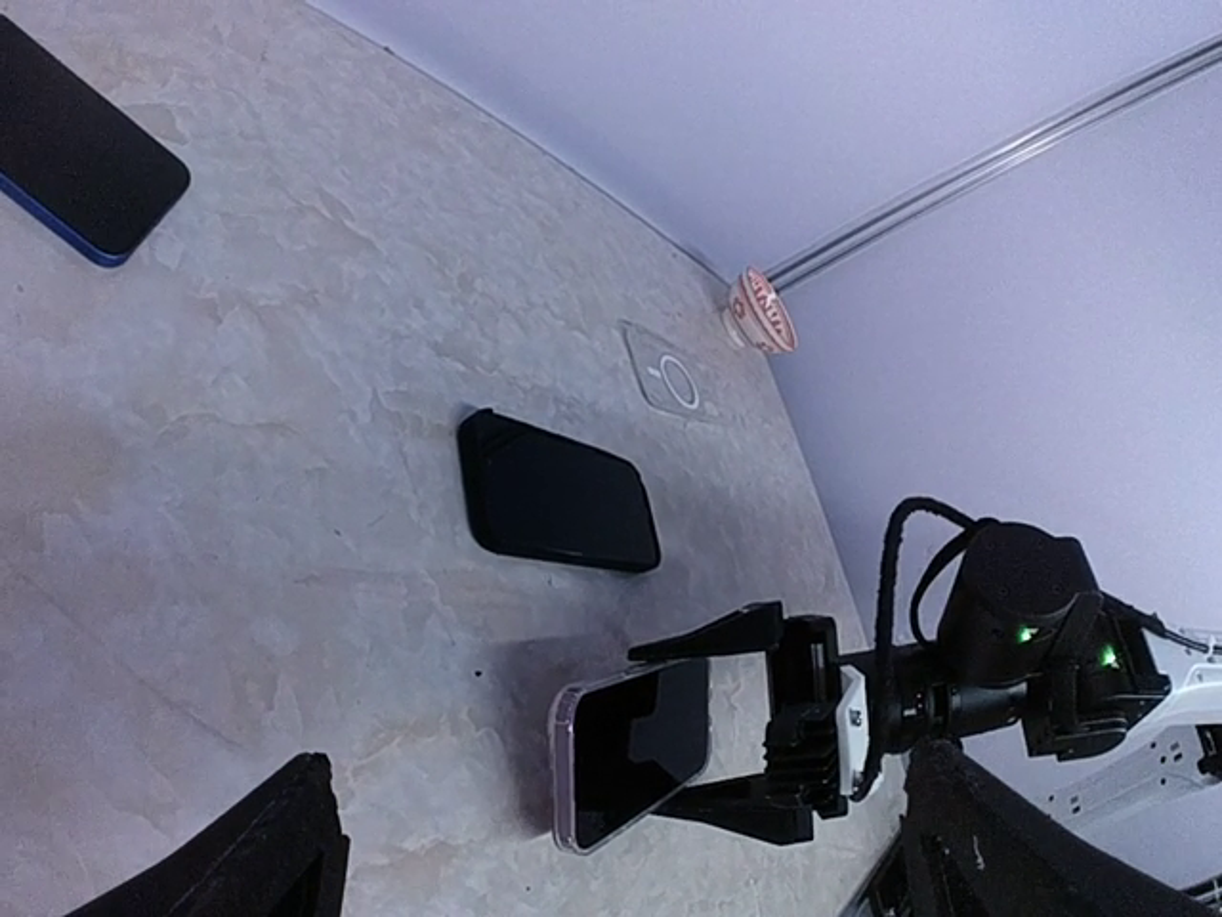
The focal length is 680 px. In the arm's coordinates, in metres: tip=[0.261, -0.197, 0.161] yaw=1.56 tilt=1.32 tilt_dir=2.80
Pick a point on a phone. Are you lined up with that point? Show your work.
Phone: pixel (631, 730)
Going straight down, the gripper lands at: (236, 828)
Offset right in the image ≈ 0.156 m
Offset up in the image ≈ 0.073 m
Image right, in the arm's axes = (cos(yaw), sin(yaw)) = (cos(1.56), sin(1.56)) = (0.011, 1.000)
Image up, in the arm's axes = (-sin(yaw), cos(yaw)) = (-1.000, 0.011)
Move = offset right * image right + offset up * image up = 0.156 * (0.011, 1.000) + 0.073 * (-1.000, 0.011) = (-0.071, 0.157) m
New position = tip + move = (0.261, -0.197) + (-0.071, 0.157) = (0.190, -0.040) m
Length of the move = sqrt((-0.071)^2 + 0.157^2) = 0.172 m
Lined up (within 0.02 m)? 0.172 >= 0.02, so no
